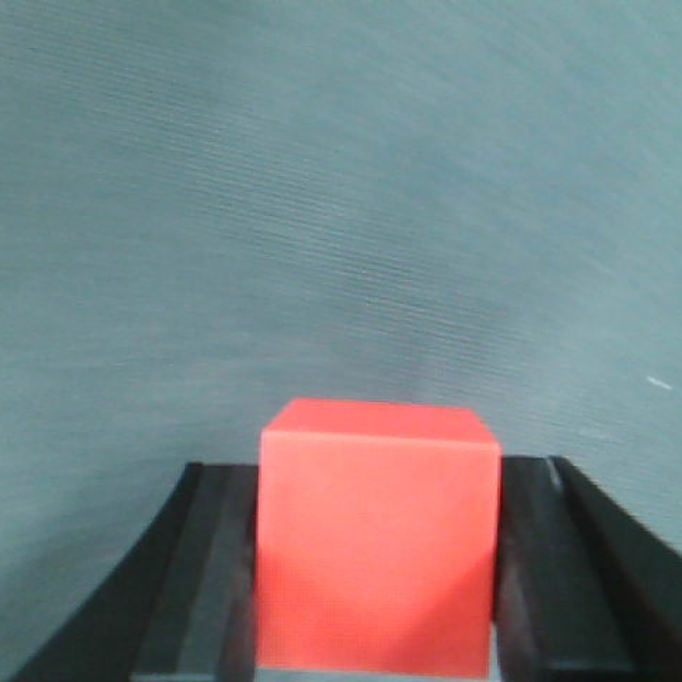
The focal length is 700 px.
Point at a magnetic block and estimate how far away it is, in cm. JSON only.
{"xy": [380, 533], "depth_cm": 9.9}
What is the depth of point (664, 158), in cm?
16.6
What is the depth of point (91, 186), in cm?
15.1
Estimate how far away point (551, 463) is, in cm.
10.9
